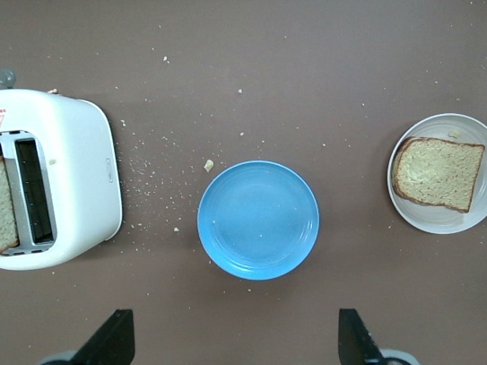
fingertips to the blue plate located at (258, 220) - 0.42 metres
